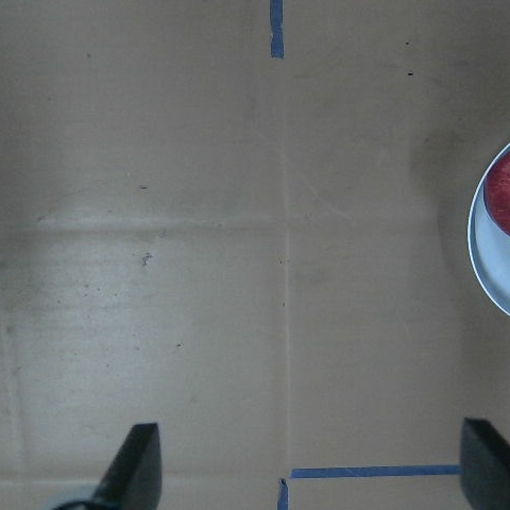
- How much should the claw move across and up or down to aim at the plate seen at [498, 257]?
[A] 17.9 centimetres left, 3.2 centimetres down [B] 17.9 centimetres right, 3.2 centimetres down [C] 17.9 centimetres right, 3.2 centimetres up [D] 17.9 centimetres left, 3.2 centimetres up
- C
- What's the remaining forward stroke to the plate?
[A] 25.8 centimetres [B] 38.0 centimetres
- A
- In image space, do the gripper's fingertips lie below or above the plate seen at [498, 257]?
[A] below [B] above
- A
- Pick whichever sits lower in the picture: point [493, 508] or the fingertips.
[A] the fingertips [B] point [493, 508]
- B
